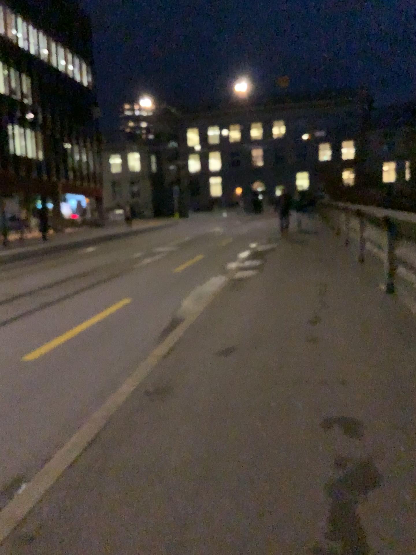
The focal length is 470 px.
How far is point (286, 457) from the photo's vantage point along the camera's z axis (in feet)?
8.47

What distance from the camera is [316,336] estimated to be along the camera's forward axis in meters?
4.76

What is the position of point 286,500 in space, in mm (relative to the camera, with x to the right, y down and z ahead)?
(373, 1082, 2211)

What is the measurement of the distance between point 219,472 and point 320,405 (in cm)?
100

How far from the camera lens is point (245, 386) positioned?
3646mm

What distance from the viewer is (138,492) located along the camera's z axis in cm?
237

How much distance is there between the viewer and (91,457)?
2750 millimetres

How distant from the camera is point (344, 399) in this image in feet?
10.6

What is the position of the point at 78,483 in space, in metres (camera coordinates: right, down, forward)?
(-0.69, 1.13, 2.50)

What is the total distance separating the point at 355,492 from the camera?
222 centimetres

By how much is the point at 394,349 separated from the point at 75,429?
273 cm

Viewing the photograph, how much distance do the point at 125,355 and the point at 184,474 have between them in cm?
240

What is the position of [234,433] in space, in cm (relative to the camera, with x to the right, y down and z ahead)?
(17, 100, 290)

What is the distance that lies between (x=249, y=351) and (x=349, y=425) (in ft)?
5.53

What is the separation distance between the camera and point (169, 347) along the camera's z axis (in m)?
4.88

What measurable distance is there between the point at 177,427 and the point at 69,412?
3.33 ft

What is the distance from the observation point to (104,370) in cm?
440
